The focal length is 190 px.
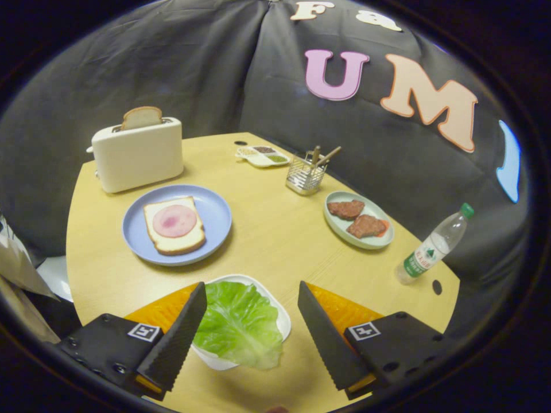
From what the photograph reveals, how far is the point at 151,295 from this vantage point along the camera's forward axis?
202 millimetres

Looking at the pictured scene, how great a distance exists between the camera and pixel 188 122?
0.801m

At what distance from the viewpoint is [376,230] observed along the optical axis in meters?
0.415

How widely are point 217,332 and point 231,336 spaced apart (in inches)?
0.68

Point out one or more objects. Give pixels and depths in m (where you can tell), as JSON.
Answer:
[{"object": "water bottle", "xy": [434, 245]}, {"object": "condiment dish", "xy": [263, 155], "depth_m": 0.633}, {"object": "slice", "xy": [142, 116], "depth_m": 0.277}, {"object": "pale wooden table", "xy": [276, 241], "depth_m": 0.361}, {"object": "utensil rack", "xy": [305, 173], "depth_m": 0.473}, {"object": "toaster", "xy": [138, 155], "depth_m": 0.315}]

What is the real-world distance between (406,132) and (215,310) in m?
0.690

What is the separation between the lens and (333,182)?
0.610m

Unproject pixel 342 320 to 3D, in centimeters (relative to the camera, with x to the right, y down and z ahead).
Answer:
(4.0, 7.2, 8.2)

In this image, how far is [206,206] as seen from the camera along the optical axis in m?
0.364

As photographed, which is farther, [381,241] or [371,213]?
[371,213]

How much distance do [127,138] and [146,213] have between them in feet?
0.621

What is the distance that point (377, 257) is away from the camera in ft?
1.224

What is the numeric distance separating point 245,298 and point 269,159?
20.06 inches

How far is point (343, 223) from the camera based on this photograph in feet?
1.435

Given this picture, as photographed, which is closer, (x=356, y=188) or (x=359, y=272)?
(x=359, y=272)

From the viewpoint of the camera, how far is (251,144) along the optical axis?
751mm

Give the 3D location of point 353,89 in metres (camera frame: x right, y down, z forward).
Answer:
(0.282, -0.469, 0.490)

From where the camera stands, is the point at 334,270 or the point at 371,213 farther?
the point at 371,213
